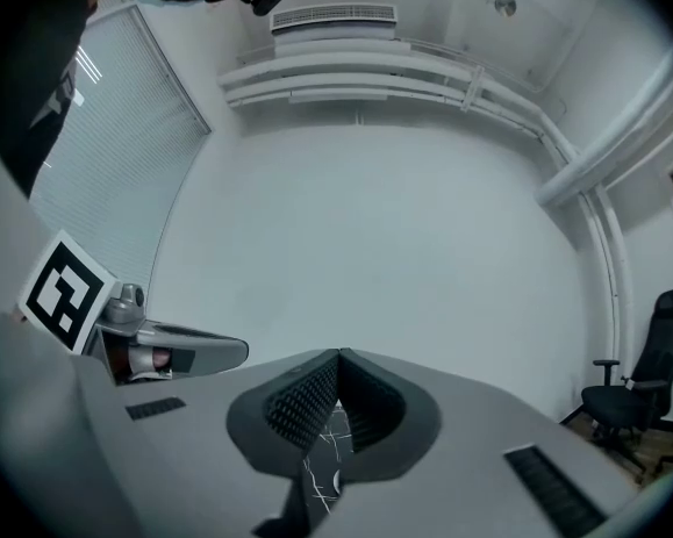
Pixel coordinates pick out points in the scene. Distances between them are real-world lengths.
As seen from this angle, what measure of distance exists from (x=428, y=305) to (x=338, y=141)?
4.367 ft

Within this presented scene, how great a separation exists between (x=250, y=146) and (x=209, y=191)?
561 millimetres

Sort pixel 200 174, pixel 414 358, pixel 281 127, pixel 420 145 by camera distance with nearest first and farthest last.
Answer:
pixel 414 358 → pixel 200 174 → pixel 420 145 → pixel 281 127

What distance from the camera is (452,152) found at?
1.102 meters

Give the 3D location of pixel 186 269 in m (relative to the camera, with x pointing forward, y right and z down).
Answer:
(0.822, -0.842, 0.006)

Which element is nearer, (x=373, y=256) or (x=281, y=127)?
(x=373, y=256)

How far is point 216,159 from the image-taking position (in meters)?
1.108

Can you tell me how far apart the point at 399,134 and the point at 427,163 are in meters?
0.381

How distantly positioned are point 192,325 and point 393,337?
1.057 m

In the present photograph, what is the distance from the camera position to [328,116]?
4.259 ft

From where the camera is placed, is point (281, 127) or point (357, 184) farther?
point (281, 127)

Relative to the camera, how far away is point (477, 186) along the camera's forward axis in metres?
1.009

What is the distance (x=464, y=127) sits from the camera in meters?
1.190

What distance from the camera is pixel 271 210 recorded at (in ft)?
3.396

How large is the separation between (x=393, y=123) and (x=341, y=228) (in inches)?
45.93

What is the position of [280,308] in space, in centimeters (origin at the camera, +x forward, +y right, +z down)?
(87.8, -28.8, 20.4)

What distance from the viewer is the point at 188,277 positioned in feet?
2.671

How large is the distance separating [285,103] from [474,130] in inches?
79.20

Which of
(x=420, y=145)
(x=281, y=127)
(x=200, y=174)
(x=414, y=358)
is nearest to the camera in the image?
(x=414, y=358)

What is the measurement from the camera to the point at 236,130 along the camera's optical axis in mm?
1271

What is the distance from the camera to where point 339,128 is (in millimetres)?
1237

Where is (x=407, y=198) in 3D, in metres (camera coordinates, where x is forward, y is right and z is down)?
(1.016, 0.449, -0.451)

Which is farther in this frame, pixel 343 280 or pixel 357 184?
pixel 357 184
